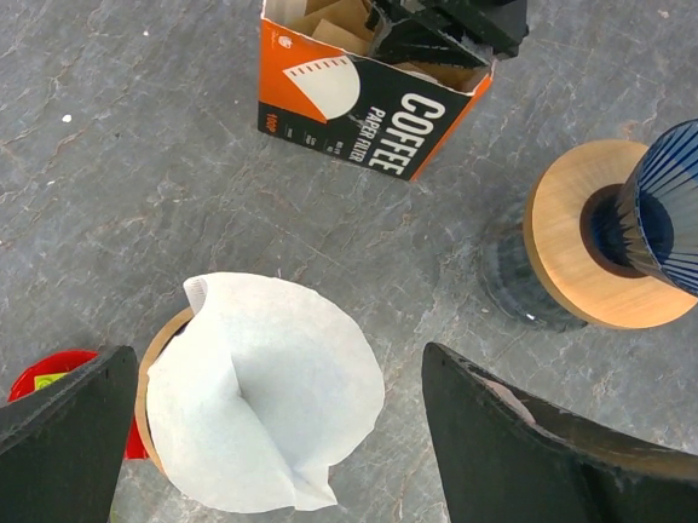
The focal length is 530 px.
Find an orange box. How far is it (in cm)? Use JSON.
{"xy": [363, 109], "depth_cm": 34.8}
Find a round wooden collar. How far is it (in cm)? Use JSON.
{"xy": [619, 299], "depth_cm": 30.9}
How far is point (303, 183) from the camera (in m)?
0.421
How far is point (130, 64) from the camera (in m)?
0.428
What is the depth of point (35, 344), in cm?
38.6
